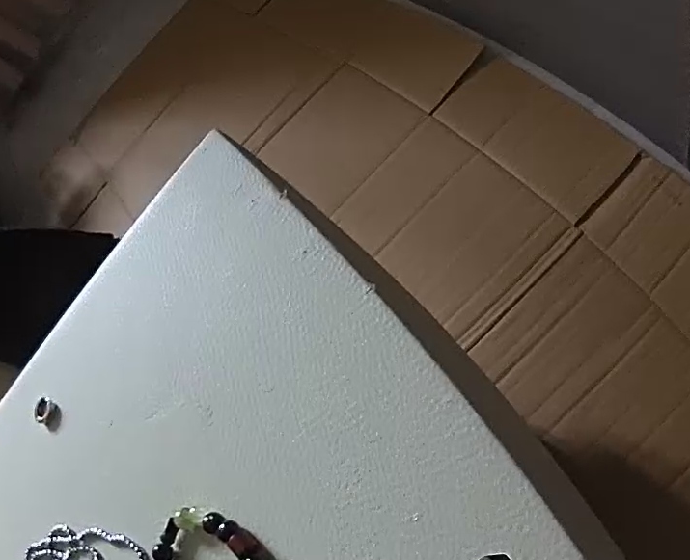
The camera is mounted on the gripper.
**Question:** Measure the straight-line distance from pixel column 339, row 254 to pixel column 181, row 404. I need it in centimetres. Answer in a sentence.
**Answer:** The direct distance between pixel column 339, row 254 and pixel column 181, row 404 works out to 8.1 cm.

**Question:** Am I right that pixel column 477, row 62 is closer to the camera than pixel column 146, row 434, or not?
**Answer:** no

**Question:** Of pixel column 398, row 223 and pixel column 339, row 254, is the latter farther from the camera?
**Answer:** no

